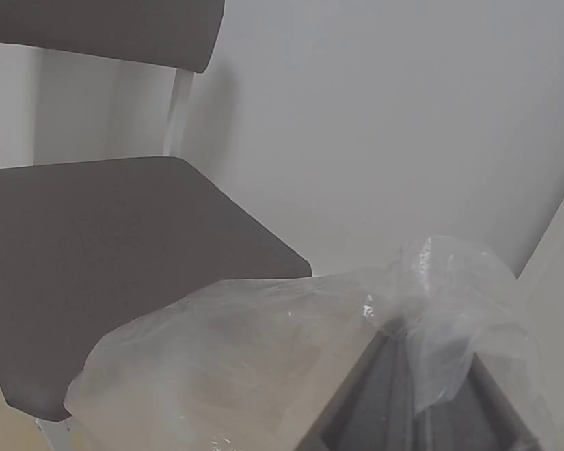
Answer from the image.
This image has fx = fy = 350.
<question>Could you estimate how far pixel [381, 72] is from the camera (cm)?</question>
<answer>72.3</answer>
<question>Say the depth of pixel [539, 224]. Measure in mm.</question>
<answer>915</answer>
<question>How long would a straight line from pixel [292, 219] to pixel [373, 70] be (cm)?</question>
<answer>42.9</answer>
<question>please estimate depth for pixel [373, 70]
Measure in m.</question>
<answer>0.722</answer>
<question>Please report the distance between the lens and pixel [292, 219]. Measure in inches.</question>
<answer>37.1</answer>
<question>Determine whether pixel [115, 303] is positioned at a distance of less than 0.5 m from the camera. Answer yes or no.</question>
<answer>Yes</answer>
